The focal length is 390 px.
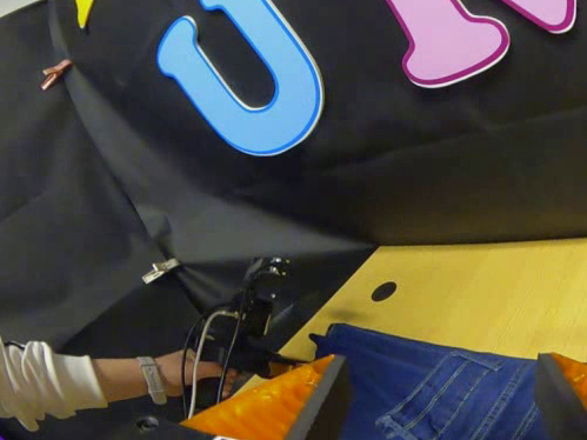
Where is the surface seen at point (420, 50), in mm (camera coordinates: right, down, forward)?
(112, -188, 314)

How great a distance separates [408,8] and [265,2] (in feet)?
0.628

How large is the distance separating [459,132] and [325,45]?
0.190m

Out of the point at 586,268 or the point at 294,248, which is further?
the point at 294,248

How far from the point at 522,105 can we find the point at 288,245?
1.853 ft

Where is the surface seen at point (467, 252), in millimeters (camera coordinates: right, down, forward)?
(269, 61, 540)

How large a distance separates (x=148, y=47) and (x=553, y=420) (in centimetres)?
74.3

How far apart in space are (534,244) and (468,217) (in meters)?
0.110

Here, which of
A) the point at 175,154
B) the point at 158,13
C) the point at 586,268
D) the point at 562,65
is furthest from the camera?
the point at 175,154

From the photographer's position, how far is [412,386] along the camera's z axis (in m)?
0.390

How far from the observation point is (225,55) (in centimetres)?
49.3

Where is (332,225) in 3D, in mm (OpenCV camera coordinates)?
(70, 11, 675)

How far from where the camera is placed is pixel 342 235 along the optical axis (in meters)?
0.693

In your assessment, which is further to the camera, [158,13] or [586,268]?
[158,13]

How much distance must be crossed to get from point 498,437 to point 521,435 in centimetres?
2.4

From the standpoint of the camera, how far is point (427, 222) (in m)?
0.535

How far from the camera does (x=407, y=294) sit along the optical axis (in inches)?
22.22

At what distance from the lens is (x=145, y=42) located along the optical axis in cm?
58.1

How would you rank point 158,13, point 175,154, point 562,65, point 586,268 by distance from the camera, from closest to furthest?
1. point 562,65
2. point 586,268
3. point 158,13
4. point 175,154

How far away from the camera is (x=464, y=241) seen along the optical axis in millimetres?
543

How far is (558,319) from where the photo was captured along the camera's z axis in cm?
32.7

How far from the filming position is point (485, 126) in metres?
0.335

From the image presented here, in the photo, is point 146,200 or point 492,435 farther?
point 146,200
